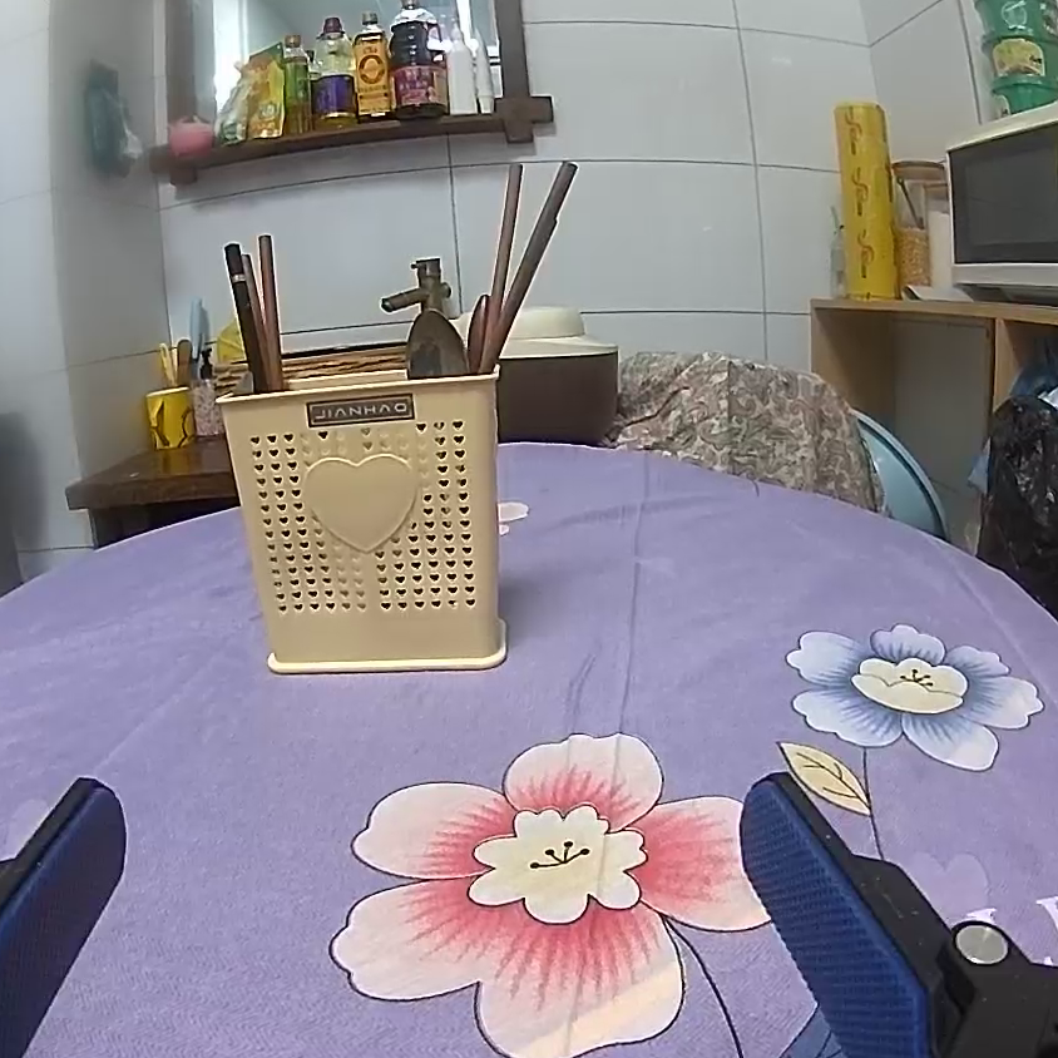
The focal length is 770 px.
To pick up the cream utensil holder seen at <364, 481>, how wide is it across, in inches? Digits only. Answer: 5.1
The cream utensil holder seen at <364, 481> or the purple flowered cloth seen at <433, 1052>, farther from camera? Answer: cream utensil holder
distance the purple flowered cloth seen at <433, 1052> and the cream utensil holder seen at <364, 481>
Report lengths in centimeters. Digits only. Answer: 26.6
